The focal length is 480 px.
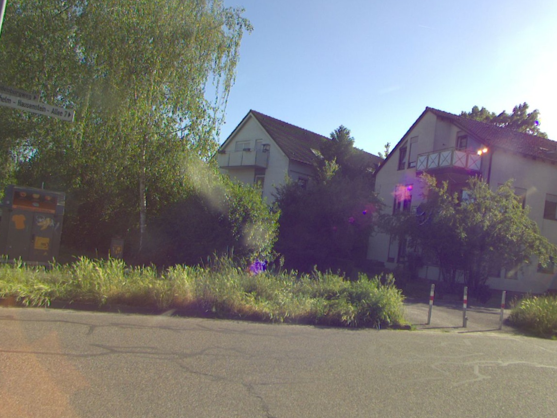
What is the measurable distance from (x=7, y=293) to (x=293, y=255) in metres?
14.2

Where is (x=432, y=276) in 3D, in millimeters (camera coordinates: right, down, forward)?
(7688, 3212, 23179)

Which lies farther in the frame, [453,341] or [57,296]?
[453,341]

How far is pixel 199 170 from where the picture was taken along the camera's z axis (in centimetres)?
1412

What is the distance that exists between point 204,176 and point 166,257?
9.22 ft

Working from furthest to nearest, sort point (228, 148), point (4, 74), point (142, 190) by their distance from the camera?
point (228, 148), point (4, 74), point (142, 190)

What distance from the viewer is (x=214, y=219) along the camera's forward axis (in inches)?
535

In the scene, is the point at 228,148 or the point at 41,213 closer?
the point at 41,213

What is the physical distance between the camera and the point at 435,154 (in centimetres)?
2629

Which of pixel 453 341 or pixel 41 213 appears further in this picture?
pixel 41 213

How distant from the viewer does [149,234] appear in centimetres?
1407

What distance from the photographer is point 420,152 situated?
1079 inches

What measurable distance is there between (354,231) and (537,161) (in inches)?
477

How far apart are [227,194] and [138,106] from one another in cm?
325

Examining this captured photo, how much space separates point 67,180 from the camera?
1717 cm

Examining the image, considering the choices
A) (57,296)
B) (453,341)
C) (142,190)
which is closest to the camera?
(57,296)

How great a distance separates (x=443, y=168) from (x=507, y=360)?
65.1ft

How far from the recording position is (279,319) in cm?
920

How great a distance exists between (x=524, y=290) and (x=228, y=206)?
59.3 ft

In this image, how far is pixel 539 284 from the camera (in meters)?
24.4

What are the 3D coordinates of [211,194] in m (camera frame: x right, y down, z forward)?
(-1.95, -0.40, 14.27)

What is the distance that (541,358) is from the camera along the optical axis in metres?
8.39

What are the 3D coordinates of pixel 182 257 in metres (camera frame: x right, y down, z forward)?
(-2.71, 1.35, 13.68)
